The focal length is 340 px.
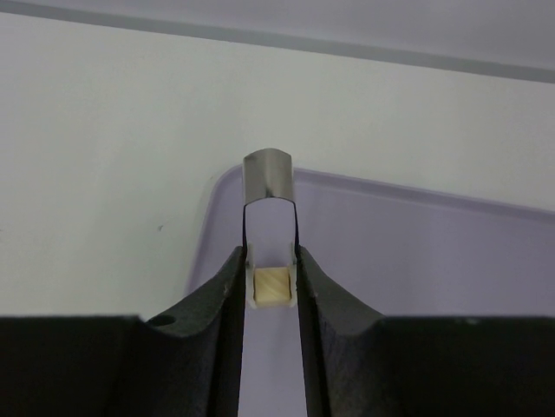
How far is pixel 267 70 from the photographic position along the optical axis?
1.091 feet

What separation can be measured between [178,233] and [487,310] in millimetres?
239

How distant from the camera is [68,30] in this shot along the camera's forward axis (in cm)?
35.0

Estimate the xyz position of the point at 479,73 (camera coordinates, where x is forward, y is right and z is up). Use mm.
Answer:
(347, 210, 140)

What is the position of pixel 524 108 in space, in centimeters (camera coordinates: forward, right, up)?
(32.1, 23.8, 9.7)

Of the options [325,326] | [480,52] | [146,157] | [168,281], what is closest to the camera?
[325,326]

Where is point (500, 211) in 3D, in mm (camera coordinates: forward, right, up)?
(273, 183, -2)

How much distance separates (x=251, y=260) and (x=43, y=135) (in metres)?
0.27

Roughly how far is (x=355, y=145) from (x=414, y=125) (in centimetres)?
6.0

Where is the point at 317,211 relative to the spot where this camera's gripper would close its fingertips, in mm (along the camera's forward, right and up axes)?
(123, 36, 19)

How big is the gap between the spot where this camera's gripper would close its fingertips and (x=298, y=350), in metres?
0.12

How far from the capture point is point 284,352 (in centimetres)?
23.2

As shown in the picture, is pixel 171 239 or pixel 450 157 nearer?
pixel 171 239

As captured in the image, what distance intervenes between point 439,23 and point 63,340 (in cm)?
39.8

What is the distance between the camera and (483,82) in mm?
332

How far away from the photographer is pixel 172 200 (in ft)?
0.91

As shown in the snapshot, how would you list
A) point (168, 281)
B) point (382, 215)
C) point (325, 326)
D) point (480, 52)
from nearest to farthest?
point (325, 326) < point (168, 281) < point (382, 215) < point (480, 52)

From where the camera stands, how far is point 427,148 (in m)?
0.30

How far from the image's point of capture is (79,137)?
299 millimetres

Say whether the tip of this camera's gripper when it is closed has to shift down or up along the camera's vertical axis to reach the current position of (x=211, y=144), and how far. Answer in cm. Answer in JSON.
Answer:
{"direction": "up", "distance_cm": 7.8}

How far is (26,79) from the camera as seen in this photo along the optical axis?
1.062ft

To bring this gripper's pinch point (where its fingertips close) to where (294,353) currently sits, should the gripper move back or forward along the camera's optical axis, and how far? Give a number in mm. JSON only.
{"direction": "forward", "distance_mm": 83}

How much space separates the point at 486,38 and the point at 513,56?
0.04 meters

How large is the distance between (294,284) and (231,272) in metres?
0.03

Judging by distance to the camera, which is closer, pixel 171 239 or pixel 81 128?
pixel 171 239

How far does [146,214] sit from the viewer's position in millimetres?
272

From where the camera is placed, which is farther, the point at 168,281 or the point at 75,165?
the point at 75,165
